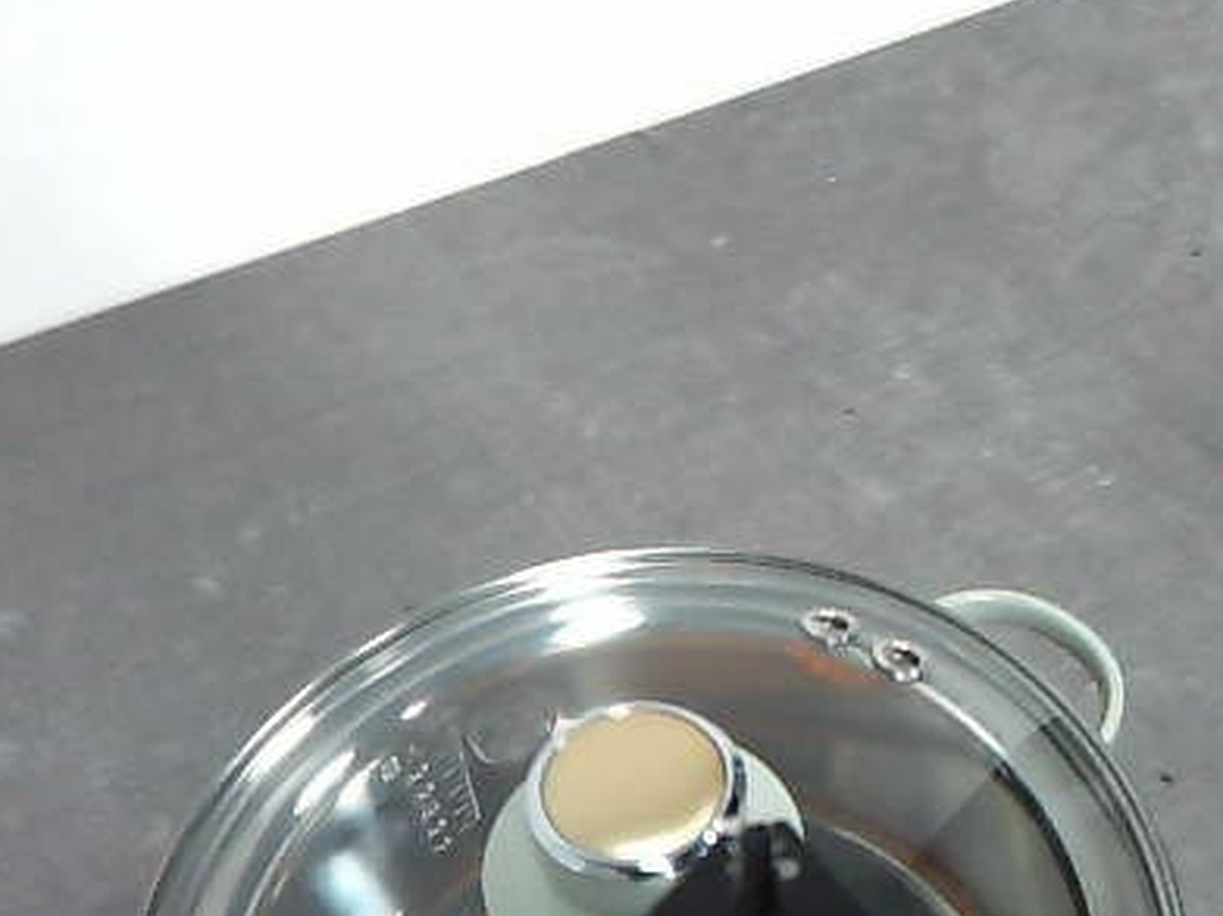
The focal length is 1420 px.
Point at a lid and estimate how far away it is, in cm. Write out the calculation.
Position in the image: (1036, 870)
Endpoints: (179, 849), (1148, 835)
Span in the image = √((1148 - 179)² + (849 - 835)²) = 969 px
Actual span ≈ 23.9 cm
Depth = focal length × actual span / span in the image = 1420 × 23.9 / 969 = 35.0 cm
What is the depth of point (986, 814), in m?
0.39
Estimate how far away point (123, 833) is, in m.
0.52
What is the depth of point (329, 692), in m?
0.38
